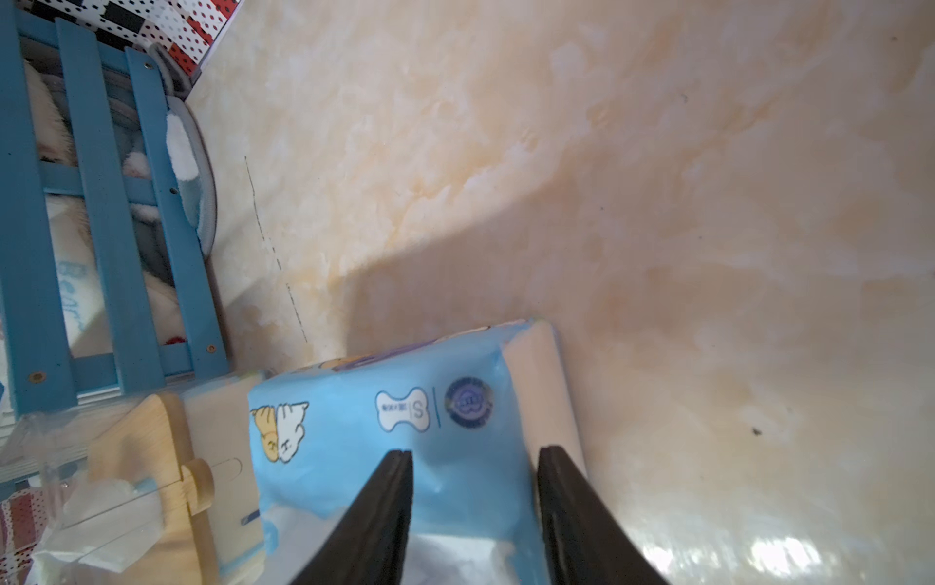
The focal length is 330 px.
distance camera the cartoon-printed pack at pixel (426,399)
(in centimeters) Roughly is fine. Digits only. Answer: 10
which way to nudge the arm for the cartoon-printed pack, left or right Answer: left
